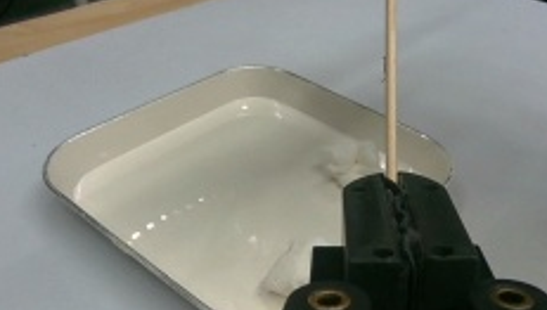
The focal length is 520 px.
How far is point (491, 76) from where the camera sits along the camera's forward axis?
361 millimetres

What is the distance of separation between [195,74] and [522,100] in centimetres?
22.0

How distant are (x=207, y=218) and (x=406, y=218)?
0.525ft

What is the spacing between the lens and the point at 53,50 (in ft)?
1.226

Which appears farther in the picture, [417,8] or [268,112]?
[417,8]

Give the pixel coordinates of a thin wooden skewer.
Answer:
[389, 48]

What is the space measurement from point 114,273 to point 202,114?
0.118 metres

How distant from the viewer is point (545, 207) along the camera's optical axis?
0.249m

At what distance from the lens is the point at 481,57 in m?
0.387

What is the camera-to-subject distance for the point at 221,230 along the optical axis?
0.765 feet

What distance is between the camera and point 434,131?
304mm

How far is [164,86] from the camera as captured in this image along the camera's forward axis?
1.113 feet

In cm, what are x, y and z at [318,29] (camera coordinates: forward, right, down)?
(41.5, 3.7, -9.8)

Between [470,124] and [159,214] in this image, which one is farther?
[470,124]

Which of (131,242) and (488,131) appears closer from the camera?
(131,242)

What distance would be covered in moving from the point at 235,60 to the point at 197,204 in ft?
0.495

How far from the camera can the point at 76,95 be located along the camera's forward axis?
32.8cm

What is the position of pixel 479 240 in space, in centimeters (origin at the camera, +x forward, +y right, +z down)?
(23.0, 9.7, 4.0)
